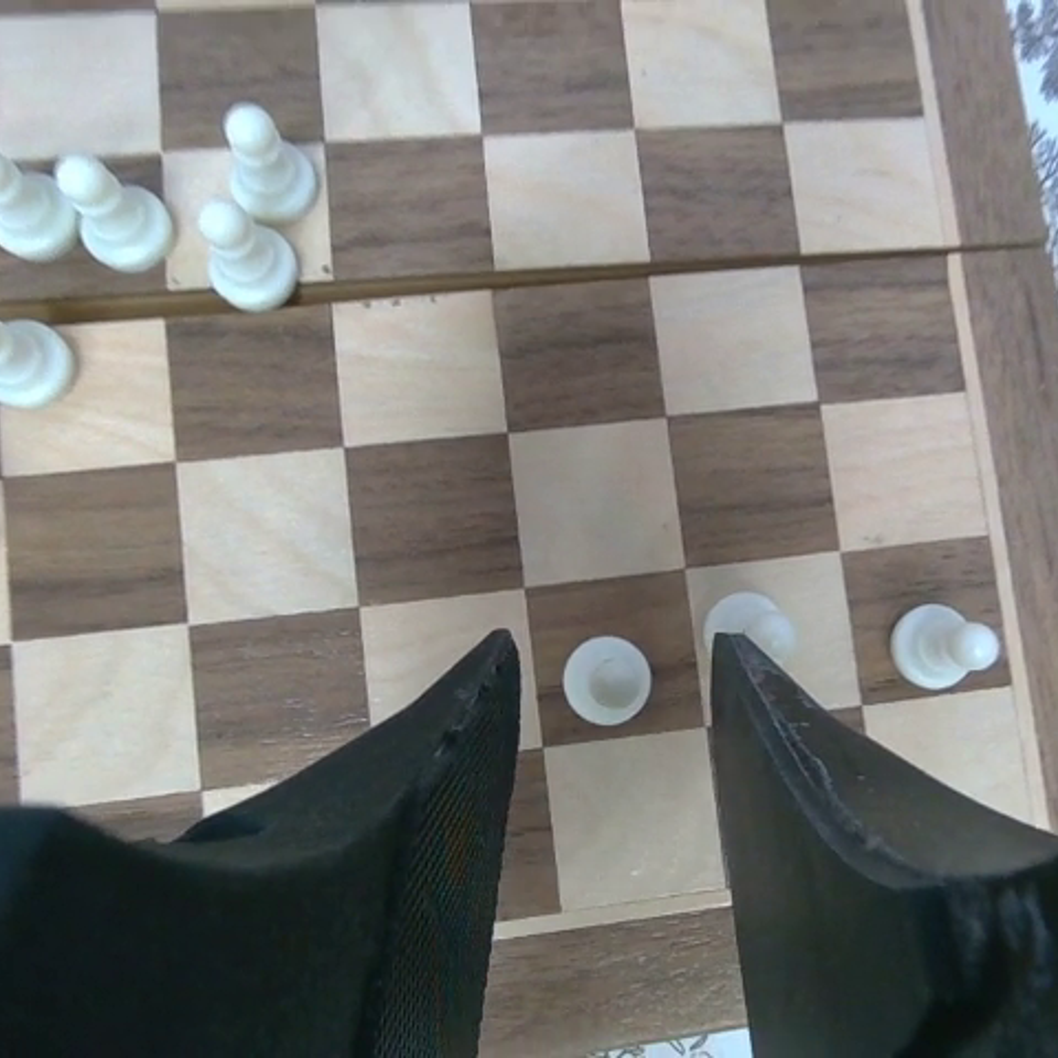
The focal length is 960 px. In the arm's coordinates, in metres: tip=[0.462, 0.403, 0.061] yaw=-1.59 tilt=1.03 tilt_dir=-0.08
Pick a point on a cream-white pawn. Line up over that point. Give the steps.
Cream-white pawn: pixel (18, 353)
Where the gripper would land: (604, 661)
Error right in the picture ≈ -0.102 m
Error up in the picture ≈ 0.052 m
Picture right, in the arm's axes = (cos(yaw), sin(yaw)) = (cos(-1.59), sin(-1.59)) = (-0.019, -1.000)
Picture up, in the arm's axes = (-sin(yaw), cos(yaw)) = (1.000, -0.019)
Move = error right × picture right + error up × picture up = -0.102 × (-0.019, -1.000) + 0.052 × (1.000, -0.019) = (0.054, 0.101) m
New position = tip + move = (0.462, 0.403) + (0.054, 0.101) = (0.516, 0.504) m
Distance to move = √(0.054² + 0.101²) = 0.115 m
Lined up to begin with (within 0.02 m)? 0.115 ≥ 0.02, so no
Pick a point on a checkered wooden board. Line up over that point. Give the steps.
Checkered wooden board: pixel (552, 133)
Where the gripper would land: (604, 661)
Error right in the picture ≈ -0.010 m
Error up in the picture ≈ 0.104 m
Picture right, in the arm's axes = (cos(yaw), sin(yaw)) = (cos(-1.59), sin(-1.59)) = (-0.019, -1.000)
Picture up, in the arm's axes = (-sin(yaw), cos(yaw)) = (1.000, -0.019)
Move = error right × picture right + error up × picture up = -0.010 × (-0.019, -1.000) + 0.104 × (1.000, -0.019) = (0.104, 0.008) m
New position = tip + move = (0.462, 0.403) + (0.104, 0.008) = (0.566, 0.411) m
Distance to move = √(0.104² + 0.008²) = 0.104 m
Lined up to begin with (within 0.02 m)? 0.104 ≥ 0.02, so no
